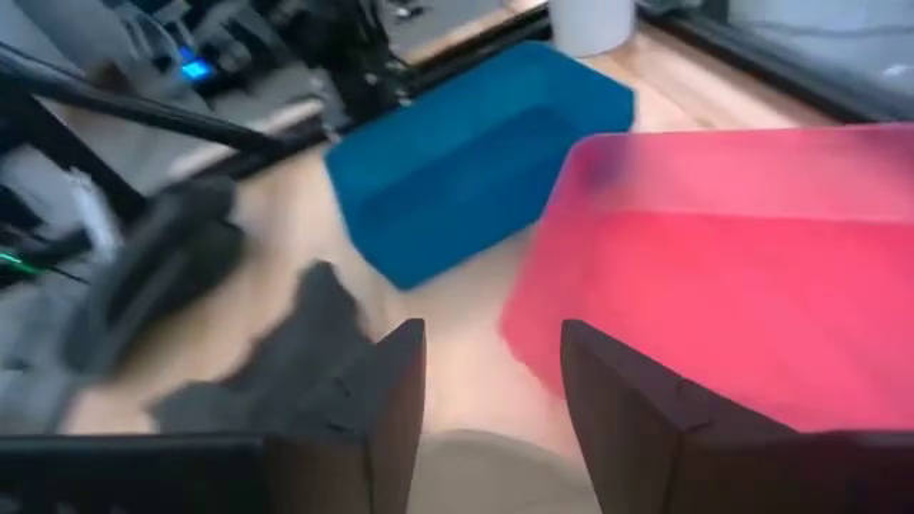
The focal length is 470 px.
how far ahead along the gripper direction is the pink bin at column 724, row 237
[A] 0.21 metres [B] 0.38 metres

[A]

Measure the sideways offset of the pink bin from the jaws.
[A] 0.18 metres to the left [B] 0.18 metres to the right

[B]

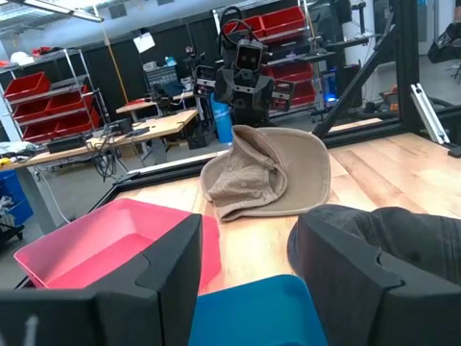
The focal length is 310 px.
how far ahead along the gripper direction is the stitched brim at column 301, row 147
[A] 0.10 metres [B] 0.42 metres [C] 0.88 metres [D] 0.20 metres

[B]

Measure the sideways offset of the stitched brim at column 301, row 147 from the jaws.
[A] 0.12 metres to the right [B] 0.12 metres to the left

[A]

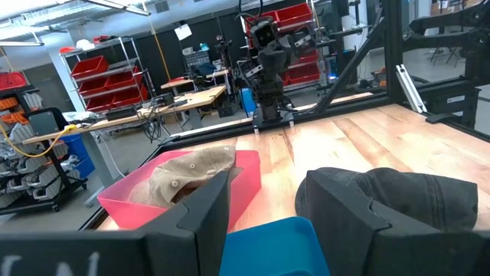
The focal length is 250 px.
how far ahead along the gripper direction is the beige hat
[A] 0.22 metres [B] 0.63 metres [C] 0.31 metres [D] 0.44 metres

[C]

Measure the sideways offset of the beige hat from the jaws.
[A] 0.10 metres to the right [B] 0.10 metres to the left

[B]

